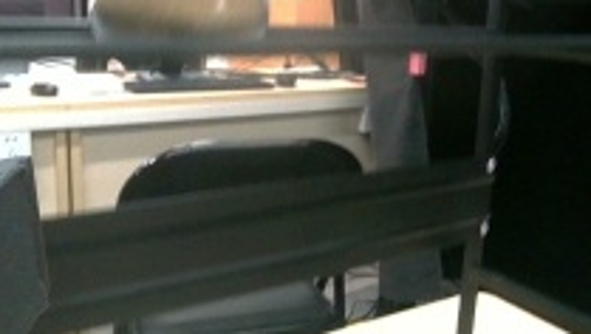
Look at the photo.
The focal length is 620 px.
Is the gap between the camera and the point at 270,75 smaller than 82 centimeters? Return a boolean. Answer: False
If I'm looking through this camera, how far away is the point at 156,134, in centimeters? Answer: 161.8 centimeters
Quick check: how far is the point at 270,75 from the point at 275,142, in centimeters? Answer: 103.8 centimeters
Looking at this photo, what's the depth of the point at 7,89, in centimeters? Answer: 159.0 centimeters
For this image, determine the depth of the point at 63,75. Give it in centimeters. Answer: 181.4 centimeters
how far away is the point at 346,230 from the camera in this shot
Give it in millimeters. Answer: 381 millimeters
